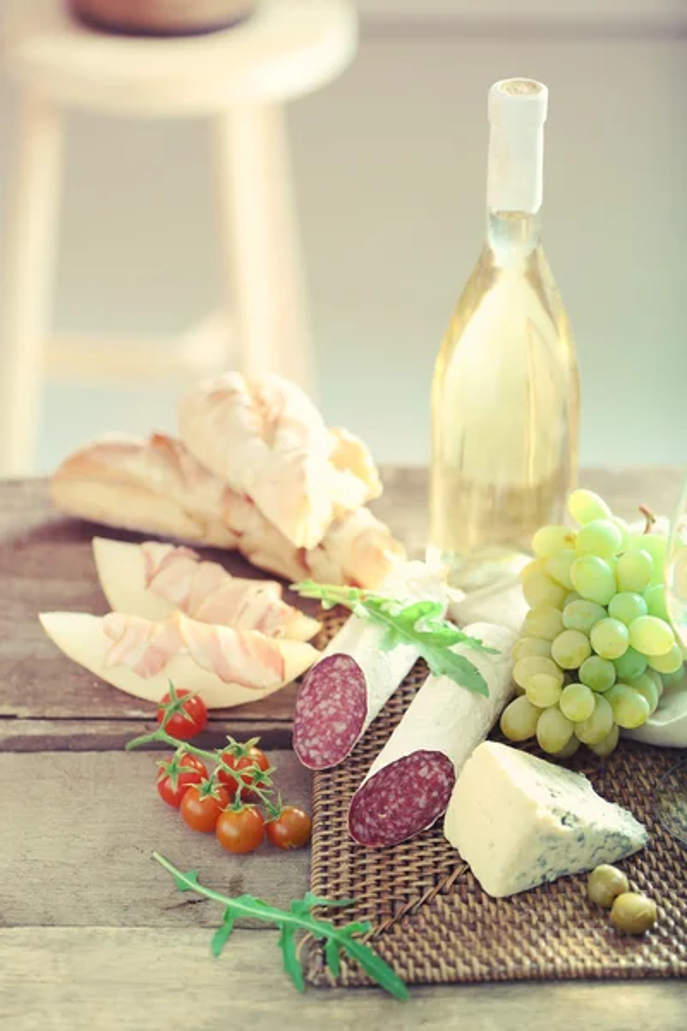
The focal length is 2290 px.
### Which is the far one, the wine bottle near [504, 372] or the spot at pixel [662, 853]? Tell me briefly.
The wine bottle near [504, 372], by depth.

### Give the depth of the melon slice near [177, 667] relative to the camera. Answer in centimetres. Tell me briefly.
Somewhere near 122.2 centimetres.

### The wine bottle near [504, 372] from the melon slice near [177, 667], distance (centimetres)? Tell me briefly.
Looks like 24.7 centimetres.

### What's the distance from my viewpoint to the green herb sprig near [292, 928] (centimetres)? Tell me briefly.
Looks like 105.3 centimetres.

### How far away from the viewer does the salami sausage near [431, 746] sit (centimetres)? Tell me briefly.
Close to 112.0 centimetres.

